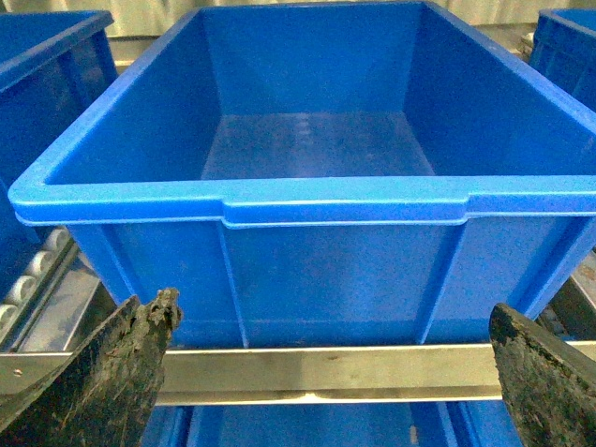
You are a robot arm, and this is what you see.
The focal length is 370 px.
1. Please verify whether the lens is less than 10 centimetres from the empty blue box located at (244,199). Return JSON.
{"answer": false}
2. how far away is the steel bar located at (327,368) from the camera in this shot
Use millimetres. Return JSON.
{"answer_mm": 284}
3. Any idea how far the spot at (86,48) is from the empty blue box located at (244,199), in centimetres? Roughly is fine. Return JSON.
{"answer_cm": 52}
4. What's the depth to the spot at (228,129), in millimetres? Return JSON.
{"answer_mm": 608}
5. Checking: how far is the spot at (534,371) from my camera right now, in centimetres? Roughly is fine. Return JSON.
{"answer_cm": 8}
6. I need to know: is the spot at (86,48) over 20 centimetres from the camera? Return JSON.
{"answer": true}
